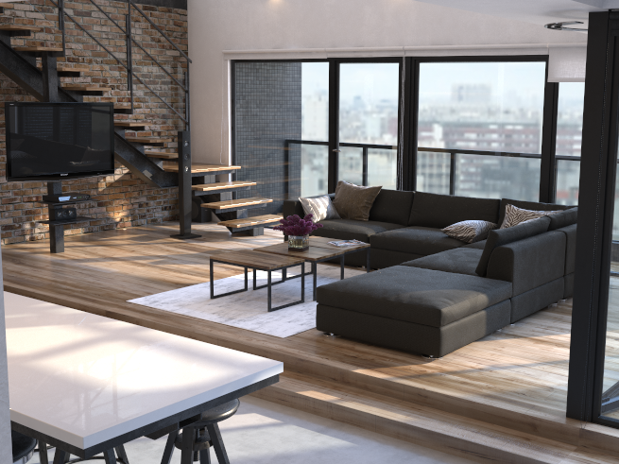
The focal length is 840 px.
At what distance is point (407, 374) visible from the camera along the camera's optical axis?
4.95m

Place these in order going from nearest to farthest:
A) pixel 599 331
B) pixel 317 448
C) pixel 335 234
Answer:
pixel 599 331
pixel 317 448
pixel 335 234

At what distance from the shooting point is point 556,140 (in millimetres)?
7909

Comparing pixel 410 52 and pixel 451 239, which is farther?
pixel 410 52

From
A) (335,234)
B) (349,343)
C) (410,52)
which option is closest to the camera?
(349,343)

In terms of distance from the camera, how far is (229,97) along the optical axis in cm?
1050

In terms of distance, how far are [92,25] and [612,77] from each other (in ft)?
19.8

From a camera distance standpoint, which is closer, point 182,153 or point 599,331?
point 599,331

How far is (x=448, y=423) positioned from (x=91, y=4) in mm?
5982

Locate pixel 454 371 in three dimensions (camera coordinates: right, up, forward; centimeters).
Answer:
(87, -84, 500)

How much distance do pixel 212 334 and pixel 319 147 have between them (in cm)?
434

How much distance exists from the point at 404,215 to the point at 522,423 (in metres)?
4.24

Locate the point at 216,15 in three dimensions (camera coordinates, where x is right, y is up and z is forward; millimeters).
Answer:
(-1131, 2662, 10435)

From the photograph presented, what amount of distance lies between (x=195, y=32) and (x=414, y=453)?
761 cm

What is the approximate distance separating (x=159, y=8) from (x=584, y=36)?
529 centimetres

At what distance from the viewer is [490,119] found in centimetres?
833

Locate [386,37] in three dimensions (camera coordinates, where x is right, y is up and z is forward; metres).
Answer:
(0.82, 2.08, 8.90)

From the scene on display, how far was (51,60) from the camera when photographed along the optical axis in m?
8.44

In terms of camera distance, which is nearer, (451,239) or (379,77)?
(451,239)

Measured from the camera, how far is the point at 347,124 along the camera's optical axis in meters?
9.47

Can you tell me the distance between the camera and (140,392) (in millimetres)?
2667

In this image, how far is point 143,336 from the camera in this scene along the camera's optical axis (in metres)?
3.27

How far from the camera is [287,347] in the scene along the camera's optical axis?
18.1 feet
